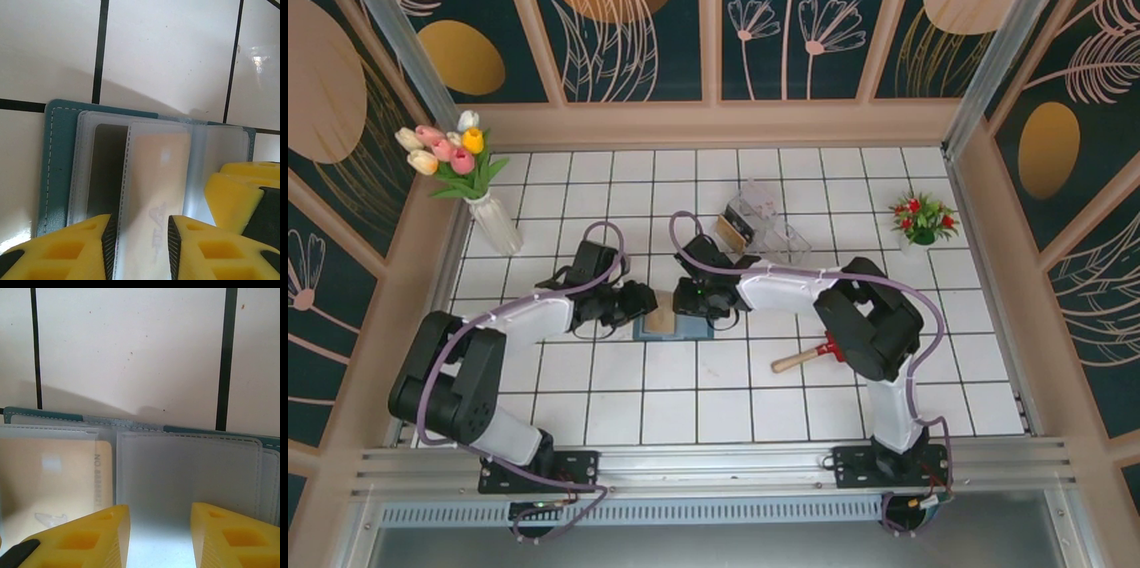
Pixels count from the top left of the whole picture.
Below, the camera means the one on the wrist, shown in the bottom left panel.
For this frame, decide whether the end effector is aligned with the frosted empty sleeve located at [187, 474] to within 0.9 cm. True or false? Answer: false
